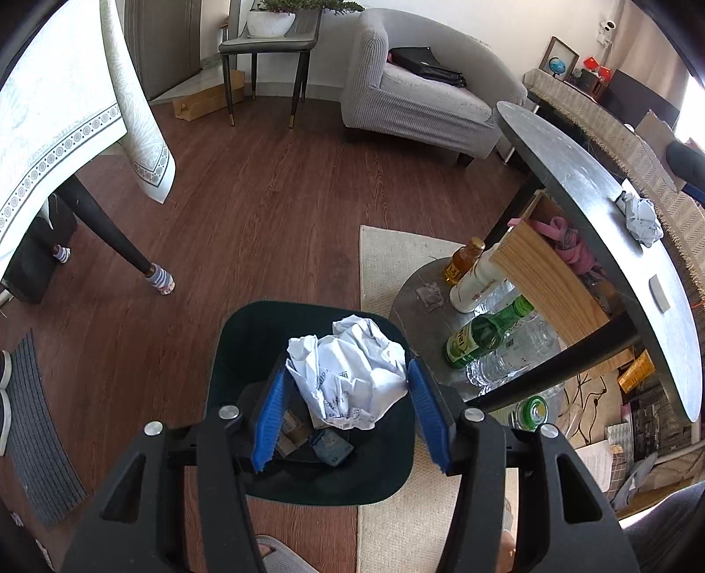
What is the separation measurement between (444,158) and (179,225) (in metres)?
1.187

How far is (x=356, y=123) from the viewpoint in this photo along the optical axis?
92.9 cm

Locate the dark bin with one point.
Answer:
(247, 353)

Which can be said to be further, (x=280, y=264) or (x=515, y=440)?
(x=280, y=264)

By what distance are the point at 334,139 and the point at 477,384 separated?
3.558ft

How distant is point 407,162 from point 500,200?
18.52 inches

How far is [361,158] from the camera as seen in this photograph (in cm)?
100.2

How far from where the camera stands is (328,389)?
0.336ft

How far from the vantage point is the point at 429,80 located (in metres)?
0.805

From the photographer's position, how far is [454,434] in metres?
0.068

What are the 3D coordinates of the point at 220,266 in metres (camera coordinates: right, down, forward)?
(-0.332, -0.065, 0.640)

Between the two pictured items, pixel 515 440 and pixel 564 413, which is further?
pixel 564 413

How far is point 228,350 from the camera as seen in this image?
288 mm

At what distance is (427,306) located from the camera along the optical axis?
1.722ft

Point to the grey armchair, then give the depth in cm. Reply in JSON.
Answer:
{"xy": [419, 97], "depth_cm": 79.3}

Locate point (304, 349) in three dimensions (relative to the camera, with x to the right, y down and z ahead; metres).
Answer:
(-0.019, 0.024, 0.111)

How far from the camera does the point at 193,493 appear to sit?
0.361m

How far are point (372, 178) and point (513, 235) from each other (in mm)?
759

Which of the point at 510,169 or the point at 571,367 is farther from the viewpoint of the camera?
the point at 510,169
